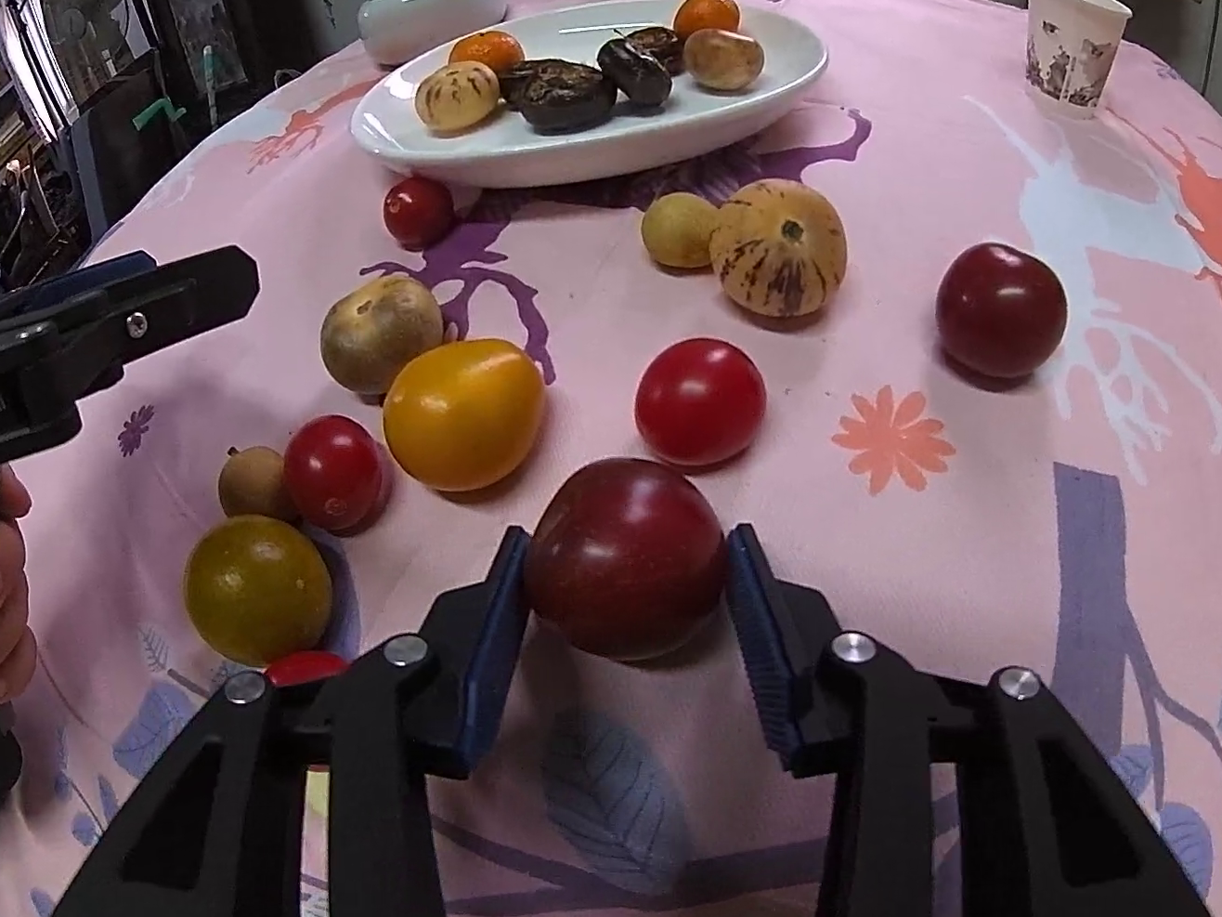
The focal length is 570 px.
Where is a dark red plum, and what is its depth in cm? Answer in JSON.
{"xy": [627, 557], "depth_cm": 9.8}
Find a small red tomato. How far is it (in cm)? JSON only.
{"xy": [336, 471], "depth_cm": 13.2}
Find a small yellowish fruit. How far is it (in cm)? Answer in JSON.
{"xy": [680, 229], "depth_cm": 17.6}
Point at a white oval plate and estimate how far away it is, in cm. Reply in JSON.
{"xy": [761, 98], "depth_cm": 19.3}
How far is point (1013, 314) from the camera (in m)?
0.127
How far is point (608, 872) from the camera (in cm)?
8.5
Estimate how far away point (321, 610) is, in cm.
11.6
